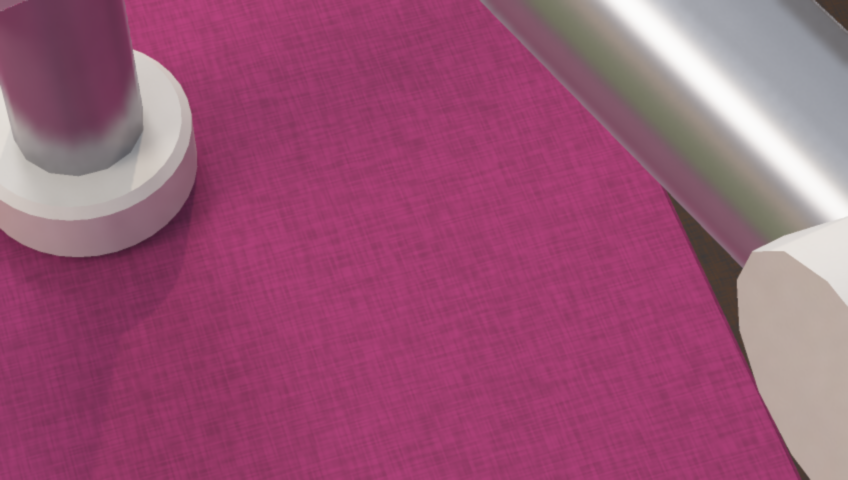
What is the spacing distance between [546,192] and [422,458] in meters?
0.14

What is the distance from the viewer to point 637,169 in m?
1.06

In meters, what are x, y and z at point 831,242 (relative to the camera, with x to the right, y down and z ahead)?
(0.087, 0.001, 0.521)

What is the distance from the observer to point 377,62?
1099 millimetres

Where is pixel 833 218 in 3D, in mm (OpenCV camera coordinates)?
(89, -5, 533)

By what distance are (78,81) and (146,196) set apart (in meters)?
0.07

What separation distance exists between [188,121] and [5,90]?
3.30 inches

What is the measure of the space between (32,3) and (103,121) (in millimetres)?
82

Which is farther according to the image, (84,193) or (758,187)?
(84,193)

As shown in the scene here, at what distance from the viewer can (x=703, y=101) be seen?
54.9 cm

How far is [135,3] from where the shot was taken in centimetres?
112.0

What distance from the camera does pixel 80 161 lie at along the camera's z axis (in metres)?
1.01

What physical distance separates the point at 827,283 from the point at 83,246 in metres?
0.57

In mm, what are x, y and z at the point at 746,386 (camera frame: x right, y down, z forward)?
(132, 60, 1000)

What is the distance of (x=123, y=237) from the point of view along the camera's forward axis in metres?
1.03

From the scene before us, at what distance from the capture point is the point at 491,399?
3.273ft

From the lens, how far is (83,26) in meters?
0.95

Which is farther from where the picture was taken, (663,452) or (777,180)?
(663,452)

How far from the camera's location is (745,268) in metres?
0.55

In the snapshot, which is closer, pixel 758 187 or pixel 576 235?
pixel 758 187

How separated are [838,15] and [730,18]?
5.465ft
